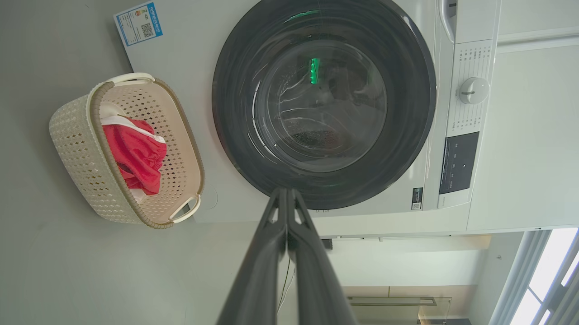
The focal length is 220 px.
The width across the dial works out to 2.4 in.
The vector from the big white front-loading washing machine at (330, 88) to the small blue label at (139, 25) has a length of 17.1 in.
